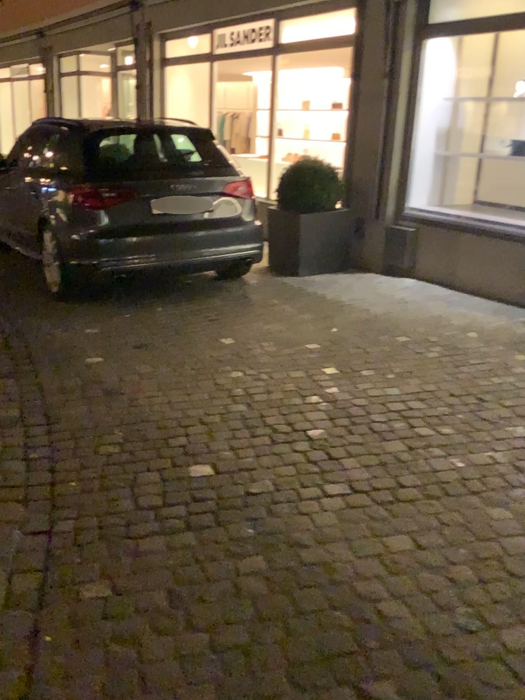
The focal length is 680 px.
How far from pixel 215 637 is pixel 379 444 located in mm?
1336

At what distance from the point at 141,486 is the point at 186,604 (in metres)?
0.73

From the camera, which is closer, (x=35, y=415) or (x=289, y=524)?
(x=289, y=524)

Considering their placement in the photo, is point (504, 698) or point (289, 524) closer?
point (504, 698)

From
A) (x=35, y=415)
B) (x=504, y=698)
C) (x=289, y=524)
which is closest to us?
(x=504, y=698)

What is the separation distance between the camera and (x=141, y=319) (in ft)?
15.8

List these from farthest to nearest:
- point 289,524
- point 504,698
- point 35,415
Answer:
point 35,415
point 289,524
point 504,698

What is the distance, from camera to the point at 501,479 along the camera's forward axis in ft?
8.87

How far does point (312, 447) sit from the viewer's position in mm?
2973

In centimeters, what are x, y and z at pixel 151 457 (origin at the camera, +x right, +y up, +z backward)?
(-47, -46, -290)

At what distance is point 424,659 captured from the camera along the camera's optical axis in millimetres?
1814

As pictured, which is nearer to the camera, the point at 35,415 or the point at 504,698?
the point at 504,698

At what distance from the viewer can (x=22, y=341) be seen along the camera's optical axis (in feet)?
14.2

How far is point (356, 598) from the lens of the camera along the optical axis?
204 centimetres

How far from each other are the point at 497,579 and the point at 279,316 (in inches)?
118

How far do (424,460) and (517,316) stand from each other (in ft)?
8.02

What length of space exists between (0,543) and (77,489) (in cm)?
40

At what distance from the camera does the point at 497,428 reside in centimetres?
315

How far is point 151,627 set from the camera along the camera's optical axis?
1.93 metres

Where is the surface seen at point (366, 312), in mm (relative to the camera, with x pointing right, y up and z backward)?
(764, 273, -4964)

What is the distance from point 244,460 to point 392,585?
0.94 m

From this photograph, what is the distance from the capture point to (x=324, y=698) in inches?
66.5

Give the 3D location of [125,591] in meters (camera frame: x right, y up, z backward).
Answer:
(-0.41, -0.73, -2.07)
